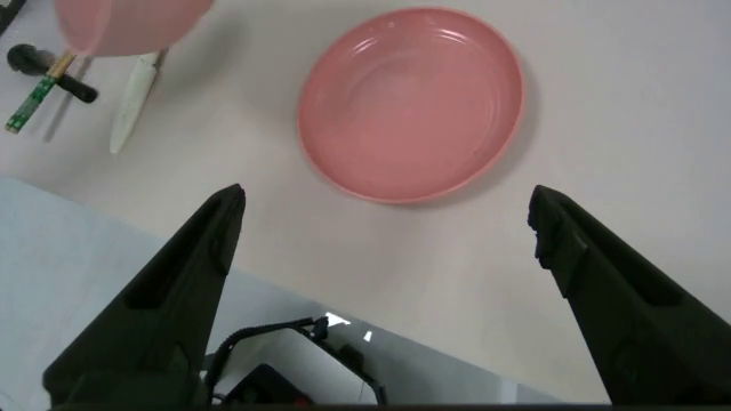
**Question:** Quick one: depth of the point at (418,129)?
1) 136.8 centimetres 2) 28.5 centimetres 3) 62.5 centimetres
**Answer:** 2

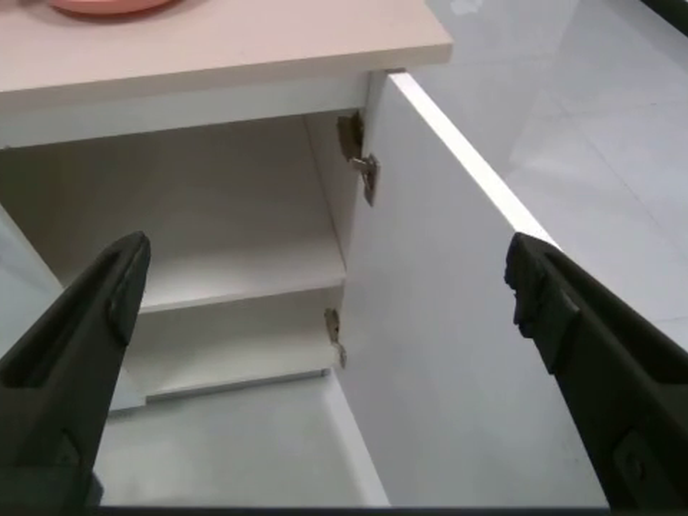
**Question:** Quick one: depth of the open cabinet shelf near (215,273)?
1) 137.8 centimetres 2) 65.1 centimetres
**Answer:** 2

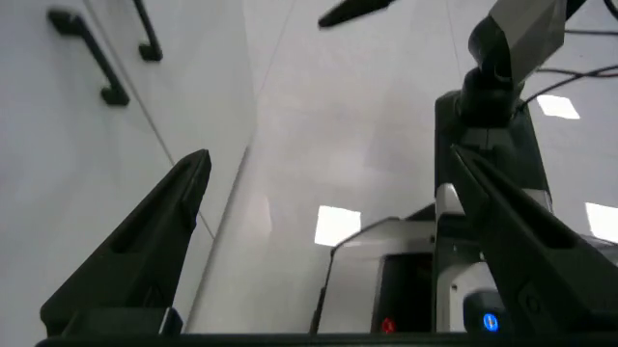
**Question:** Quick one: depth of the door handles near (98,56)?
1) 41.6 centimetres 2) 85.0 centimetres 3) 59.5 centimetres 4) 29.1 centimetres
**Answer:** 4

